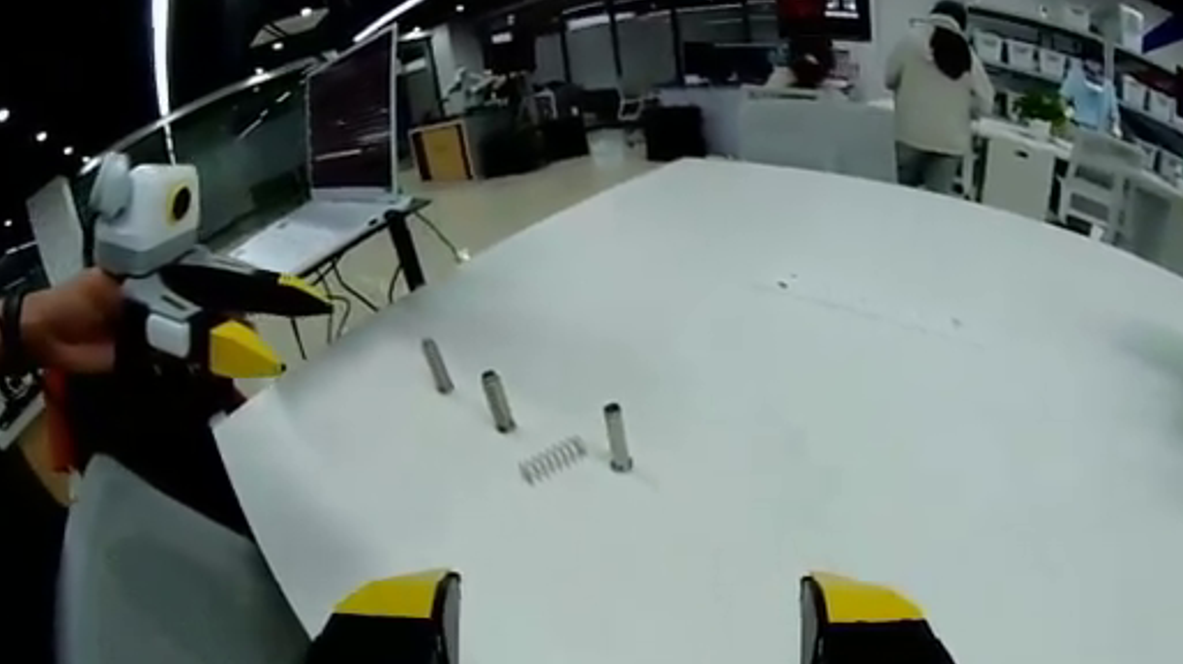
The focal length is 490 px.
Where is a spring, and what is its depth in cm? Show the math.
Position in the image: (554, 459)
Endpoints: (522, 475), (583, 444)
Apparent span = sqrt((583 - 522)^2 + (475 - 444)^2) = 68 px
Real span: about 5.5 cm
Depth = focal length * real span / apparent span = 490 * 5.5 / 68 = 39.6 cm
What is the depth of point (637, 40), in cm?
464.5
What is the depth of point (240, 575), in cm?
28.4
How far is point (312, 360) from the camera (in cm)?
56.9
